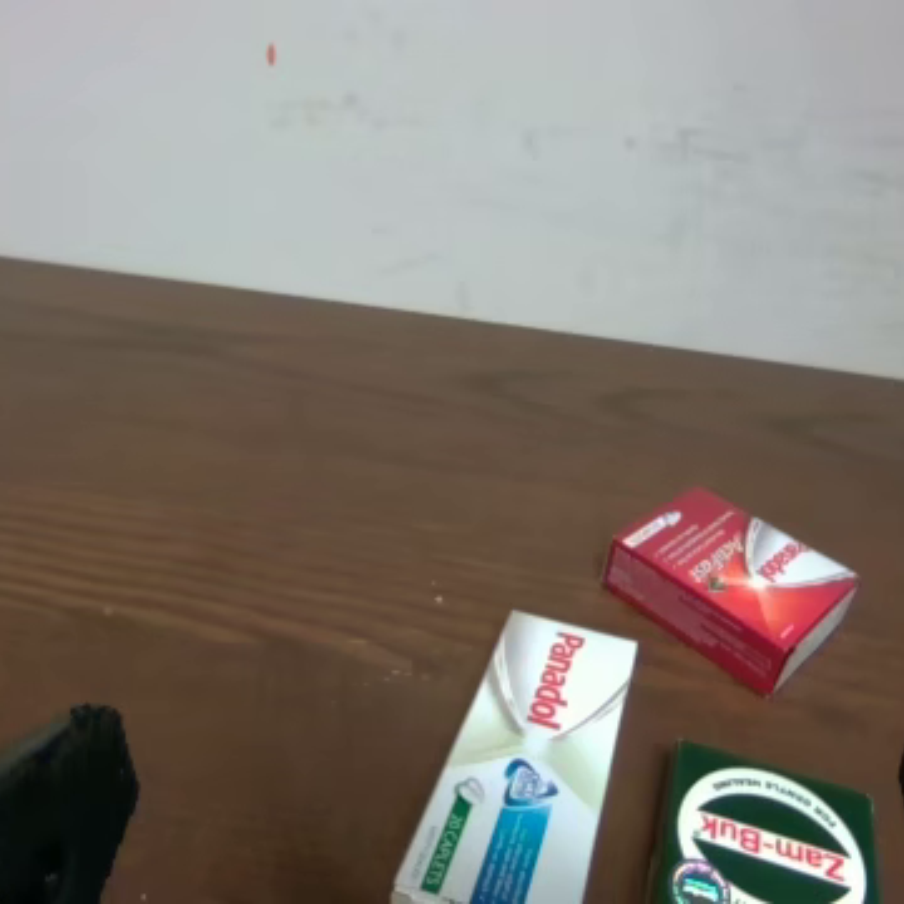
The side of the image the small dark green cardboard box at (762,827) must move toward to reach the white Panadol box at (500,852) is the left.
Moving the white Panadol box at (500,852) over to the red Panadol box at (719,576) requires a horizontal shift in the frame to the right.
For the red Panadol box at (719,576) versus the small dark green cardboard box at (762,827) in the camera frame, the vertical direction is up.
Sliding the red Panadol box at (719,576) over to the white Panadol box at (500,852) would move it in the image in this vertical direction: down.
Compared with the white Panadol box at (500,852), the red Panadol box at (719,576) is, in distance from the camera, farther.
